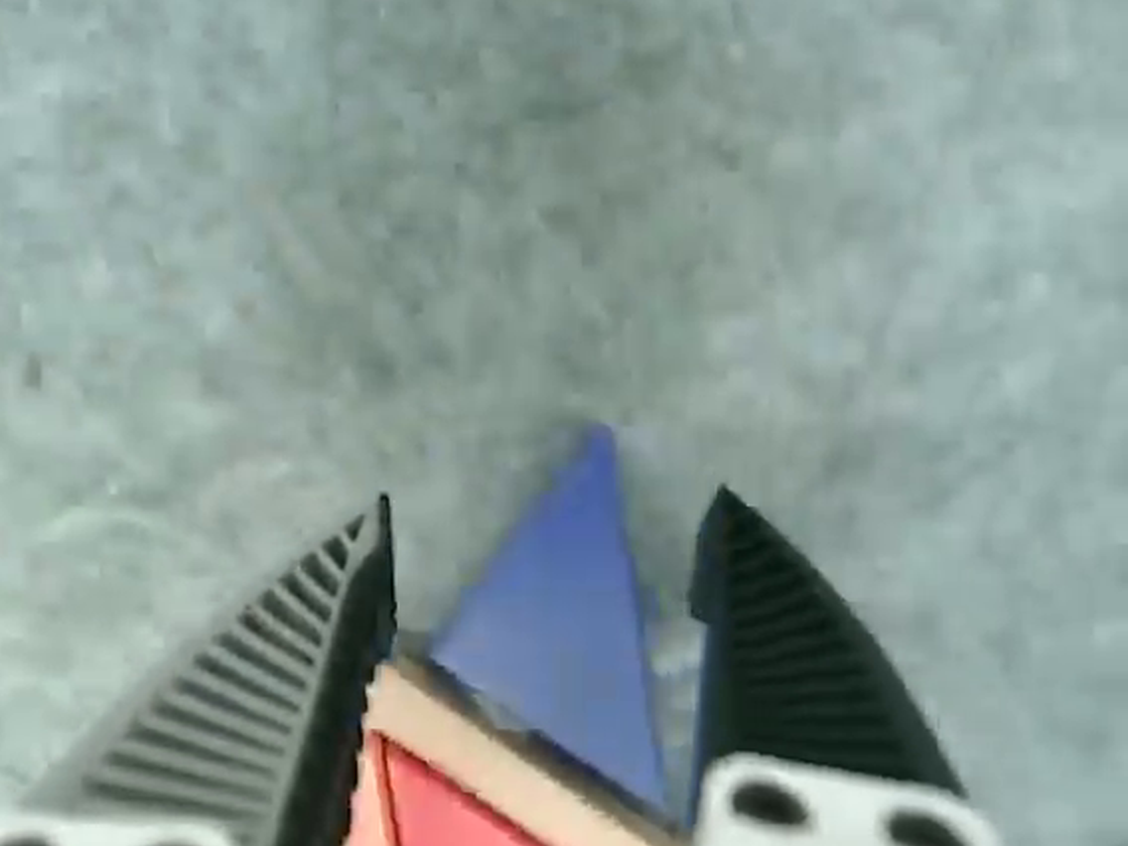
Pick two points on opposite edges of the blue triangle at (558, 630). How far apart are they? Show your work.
Physical span ~ 3.5 cm
Edges: (430, 650), (641, 618)
Span in pixels = sqrt((641 - 430)**2 + (650 - 618)**2) = 213 px
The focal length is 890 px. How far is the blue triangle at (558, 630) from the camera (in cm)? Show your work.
Distance from the camera = focal length * physical span / span in pixels = 890 * 3.5 / 213 = 14.6 cm
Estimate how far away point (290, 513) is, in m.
0.148
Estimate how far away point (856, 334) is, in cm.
13.8
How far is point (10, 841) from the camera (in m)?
0.071
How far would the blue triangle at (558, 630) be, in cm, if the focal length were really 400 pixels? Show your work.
Distance from the camera = focal length * physical span / span in pixels = 400 * 3.5 / 213 = 6.6 cm
